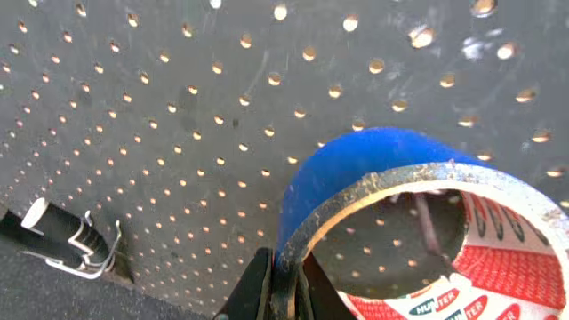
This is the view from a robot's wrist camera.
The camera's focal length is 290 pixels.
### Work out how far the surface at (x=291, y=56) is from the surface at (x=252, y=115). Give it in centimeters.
Best guess: 3.5 cm.

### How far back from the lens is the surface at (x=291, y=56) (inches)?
It's 4.7 in away.

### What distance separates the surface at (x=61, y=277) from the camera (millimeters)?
Depth: 308 mm.

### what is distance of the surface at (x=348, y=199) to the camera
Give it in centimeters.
I'd estimate 8.0 cm.

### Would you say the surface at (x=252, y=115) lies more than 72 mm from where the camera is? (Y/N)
Y

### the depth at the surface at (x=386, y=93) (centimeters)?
Roughly 12.1 cm from the viewpoint.

